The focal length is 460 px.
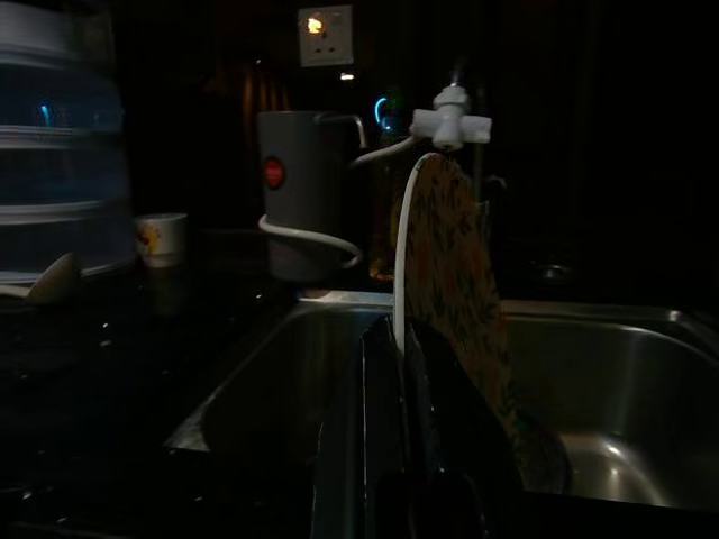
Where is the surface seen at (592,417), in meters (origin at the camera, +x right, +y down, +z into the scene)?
(0.277, 0.184, 0.531)

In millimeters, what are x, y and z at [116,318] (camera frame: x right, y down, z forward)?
(-275, 65, 513)

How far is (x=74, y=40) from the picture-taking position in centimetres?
62.3

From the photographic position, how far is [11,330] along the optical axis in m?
0.476

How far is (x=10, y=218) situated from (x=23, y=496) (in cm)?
50.1

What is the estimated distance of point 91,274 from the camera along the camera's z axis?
642 millimetres

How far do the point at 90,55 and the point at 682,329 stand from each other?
84.1 centimetres

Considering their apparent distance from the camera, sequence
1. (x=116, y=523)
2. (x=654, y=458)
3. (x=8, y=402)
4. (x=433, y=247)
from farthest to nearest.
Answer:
(x=654, y=458) → (x=8, y=402) → (x=116, y=523) → (x=433, y=247)

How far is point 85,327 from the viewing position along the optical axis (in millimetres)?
484

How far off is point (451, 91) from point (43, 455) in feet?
1.437

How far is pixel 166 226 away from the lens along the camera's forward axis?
71.3 centimetres

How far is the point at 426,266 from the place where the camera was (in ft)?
0.484

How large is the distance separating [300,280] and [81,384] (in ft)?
1.089

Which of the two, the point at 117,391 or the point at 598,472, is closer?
the point at 117,391

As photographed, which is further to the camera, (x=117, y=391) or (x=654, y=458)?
(x=654, y=458)

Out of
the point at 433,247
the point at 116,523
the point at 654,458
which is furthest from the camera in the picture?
the point at 654,458

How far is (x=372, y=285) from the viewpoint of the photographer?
66.3cm

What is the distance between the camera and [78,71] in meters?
0.620

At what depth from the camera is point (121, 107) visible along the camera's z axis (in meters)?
0.709

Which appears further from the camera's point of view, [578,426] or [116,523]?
[578,426]

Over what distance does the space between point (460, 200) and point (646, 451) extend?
0.466 meters

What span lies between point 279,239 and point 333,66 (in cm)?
26.9

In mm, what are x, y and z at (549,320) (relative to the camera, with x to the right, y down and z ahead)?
(224, 69, 527)
